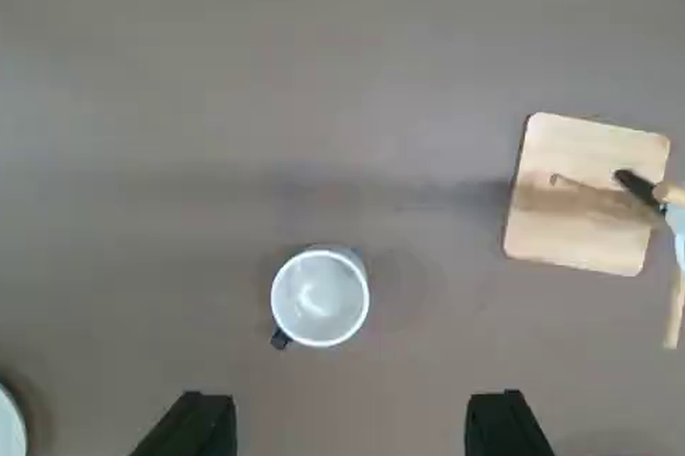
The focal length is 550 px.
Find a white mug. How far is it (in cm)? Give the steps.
Pixel: (320, 288)
Endpoints: (318, 246), (321, 347)
Size in pixels = √((321 - 318)² + (347 - 246)²) = 101 px
Actual size ≈ 10.0 cm
Depth = focal length · actual size / size in pixels = 550 · 10.0 / 101 = 54.5 cm
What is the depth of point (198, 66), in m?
0.586
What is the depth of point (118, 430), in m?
0.635
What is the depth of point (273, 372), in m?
0.629
